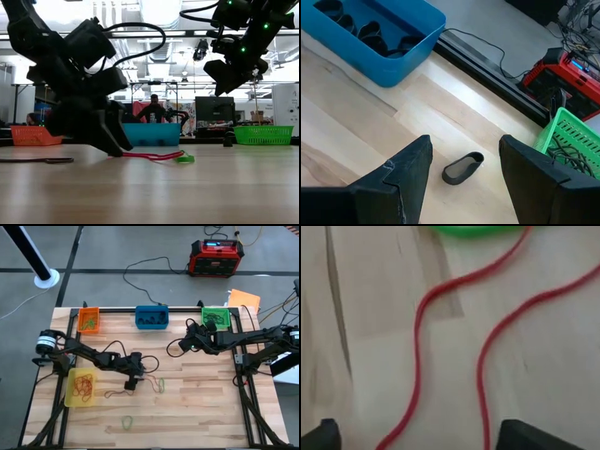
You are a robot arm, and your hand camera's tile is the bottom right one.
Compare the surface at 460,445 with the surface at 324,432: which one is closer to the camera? The surface at 324,432.
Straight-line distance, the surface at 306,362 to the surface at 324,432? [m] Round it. Around 0.04 metres.
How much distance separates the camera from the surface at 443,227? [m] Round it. Around 0.14 metres.
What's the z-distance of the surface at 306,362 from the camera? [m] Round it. Around 0.12 metres.
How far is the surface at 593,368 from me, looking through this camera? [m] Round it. Around 0.12 metres.
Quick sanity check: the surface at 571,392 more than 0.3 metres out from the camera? No.
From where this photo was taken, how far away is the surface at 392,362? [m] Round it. Around 0.12 metres.
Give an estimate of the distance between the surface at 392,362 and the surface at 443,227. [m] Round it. Around 0.06 metres.
